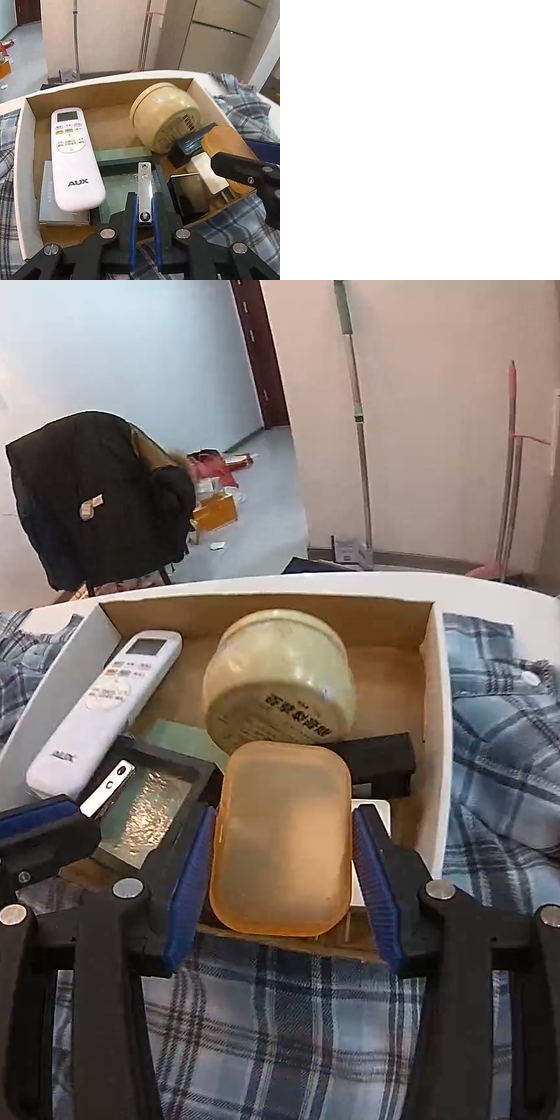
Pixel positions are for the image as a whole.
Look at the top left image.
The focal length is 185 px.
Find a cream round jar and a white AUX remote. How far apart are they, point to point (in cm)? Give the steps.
Cream round jar: at (165, 118), depth ≈ 16.7 cm
White AUX remote: at (75, 157), depth ≈ 15.7 cm
Difference across the image ≈ 8.8 cm
Depth difference = 16.7 - 15.7 = 1.0 cm
Total distance = √(difference across the image² + depth difference²) = √(8.8² + 1.0²) = 8.9 cm
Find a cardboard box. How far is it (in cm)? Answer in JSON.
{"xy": [24, 174], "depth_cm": 14.9}
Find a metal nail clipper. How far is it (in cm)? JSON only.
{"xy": [145, 187], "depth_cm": 12.4}
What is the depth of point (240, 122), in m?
0.256
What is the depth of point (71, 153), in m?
0.160
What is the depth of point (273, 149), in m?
0.135
